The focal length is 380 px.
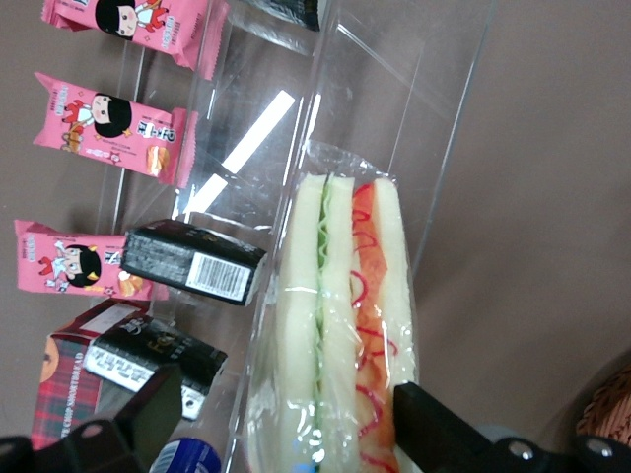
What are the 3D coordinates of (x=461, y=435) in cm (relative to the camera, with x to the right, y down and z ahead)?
(3.5, 4.9, 9.4)

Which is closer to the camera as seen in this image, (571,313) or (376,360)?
(376,360)

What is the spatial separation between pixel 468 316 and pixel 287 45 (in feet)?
0.97

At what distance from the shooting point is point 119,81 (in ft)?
1.09

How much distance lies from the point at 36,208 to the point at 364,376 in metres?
0.36

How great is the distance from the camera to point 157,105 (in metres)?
0.34

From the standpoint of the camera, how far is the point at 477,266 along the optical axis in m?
0.35

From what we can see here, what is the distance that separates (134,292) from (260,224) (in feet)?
0.39

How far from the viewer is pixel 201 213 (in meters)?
0.35

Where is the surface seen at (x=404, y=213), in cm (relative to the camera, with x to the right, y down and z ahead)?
(7.8, -2.2, 34.8)

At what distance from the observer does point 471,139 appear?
0.34m

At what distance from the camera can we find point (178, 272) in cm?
21.0

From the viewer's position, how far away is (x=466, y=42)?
0.32 m

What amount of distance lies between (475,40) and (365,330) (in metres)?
0.30

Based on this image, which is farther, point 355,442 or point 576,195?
point 576,195

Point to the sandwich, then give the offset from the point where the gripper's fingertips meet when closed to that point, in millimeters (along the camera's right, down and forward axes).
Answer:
(340, 325), offset (17, -20, -14)

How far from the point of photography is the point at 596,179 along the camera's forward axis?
33.7 cm

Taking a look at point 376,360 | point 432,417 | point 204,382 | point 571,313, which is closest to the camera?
point 432,417
